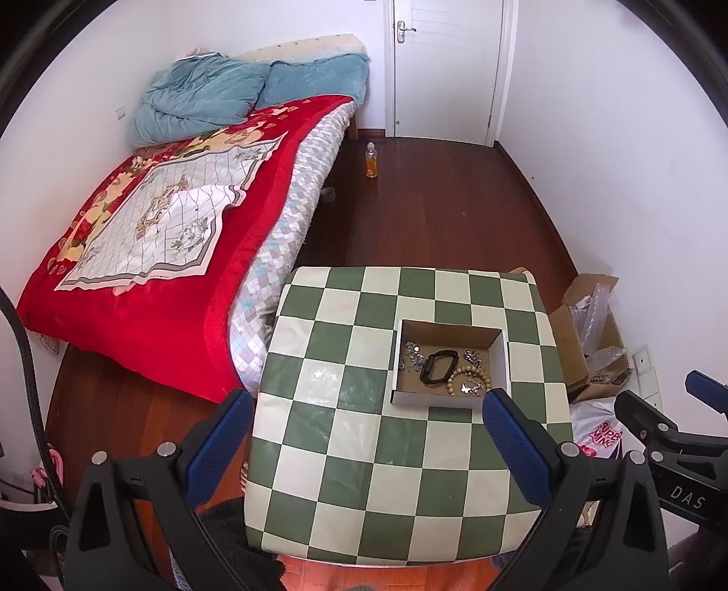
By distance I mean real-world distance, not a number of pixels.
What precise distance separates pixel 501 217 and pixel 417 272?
1.080 metres

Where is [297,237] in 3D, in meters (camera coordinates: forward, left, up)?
(0.681, 0.173, 0.180)

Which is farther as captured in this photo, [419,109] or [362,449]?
[419,109]

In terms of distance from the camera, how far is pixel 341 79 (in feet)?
4.321

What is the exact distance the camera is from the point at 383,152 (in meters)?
1.767

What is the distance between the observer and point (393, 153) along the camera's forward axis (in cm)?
175.4

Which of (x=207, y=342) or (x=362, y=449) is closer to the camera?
(x=362, y=449)

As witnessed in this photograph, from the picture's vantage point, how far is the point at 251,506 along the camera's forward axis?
12.82 inches

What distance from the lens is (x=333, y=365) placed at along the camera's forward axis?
0.461 meters

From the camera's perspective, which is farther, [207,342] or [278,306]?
[278,306]

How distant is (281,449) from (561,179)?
5.211ft

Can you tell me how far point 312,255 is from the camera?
1.197 meters

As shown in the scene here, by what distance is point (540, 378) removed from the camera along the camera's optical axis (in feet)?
1.395

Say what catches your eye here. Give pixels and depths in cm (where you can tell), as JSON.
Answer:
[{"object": "black wristband", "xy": [437, 367], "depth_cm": 45.0}, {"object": "bottle", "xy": [371, 160], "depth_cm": 147.3}, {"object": "wooden bead bracelet", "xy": [470, 378]}, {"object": "red blanket", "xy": [182, 282], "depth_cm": 49.8}, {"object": "open cardboard carton", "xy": [586, 346]}, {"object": "shallow white cardboard box", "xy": [400, 398], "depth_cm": 39.3}]

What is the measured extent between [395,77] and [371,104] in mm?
296

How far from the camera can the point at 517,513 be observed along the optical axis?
300 mm

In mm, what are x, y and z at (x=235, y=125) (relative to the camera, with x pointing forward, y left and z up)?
(1228, 750, 1058)

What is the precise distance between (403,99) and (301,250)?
148.0 centimetres
